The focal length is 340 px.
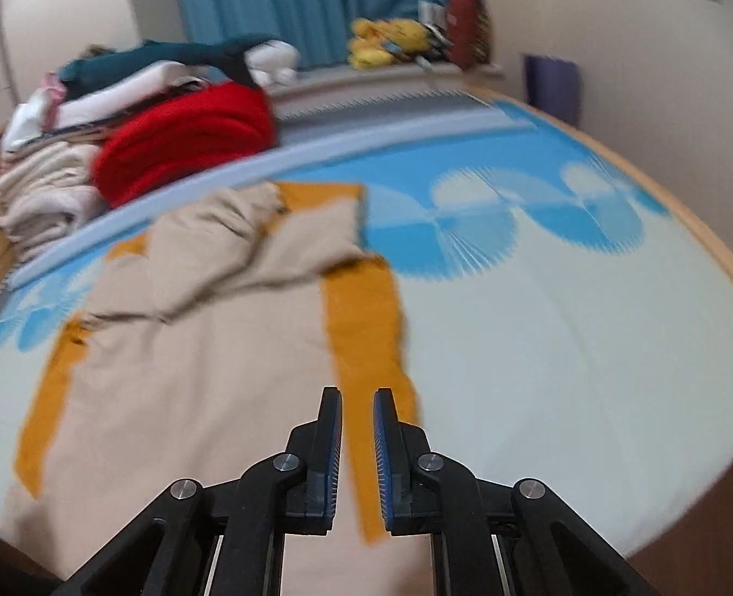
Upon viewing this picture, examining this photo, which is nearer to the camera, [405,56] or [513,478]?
[513,478]

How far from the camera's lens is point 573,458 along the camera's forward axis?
236mm

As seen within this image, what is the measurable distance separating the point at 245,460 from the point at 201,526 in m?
0.242

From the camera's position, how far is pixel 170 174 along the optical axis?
800mm

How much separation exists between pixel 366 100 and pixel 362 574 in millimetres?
1455

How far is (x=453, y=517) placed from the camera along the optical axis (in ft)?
0.197

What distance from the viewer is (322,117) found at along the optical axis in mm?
1133

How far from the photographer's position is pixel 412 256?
1.532 ft

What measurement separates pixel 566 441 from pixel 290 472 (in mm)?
286

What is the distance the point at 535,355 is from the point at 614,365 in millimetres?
102

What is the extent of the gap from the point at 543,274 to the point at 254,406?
391 millimetres

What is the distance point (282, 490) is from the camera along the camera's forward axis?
0.068 m

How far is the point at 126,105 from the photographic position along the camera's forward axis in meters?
0.701

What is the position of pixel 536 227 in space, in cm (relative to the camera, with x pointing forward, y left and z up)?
(48.5, -27.5, 11.5)

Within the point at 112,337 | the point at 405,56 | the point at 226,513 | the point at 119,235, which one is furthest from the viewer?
the point at 405,56

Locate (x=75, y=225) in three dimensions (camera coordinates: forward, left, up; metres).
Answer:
(0.742, 0.912, 0.240)

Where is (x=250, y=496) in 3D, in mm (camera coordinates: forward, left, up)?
(61, 25, -44)

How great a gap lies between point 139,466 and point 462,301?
1.371ft

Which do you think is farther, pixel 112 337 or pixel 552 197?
pixel 552 197

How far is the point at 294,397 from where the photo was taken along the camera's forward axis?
0.313 metres

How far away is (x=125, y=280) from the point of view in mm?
510

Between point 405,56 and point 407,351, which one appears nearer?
point 407,351

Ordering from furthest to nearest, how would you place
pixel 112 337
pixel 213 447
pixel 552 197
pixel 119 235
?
pixel 119 235
pixel 552 197
pixel 112 337
pixel 213 447
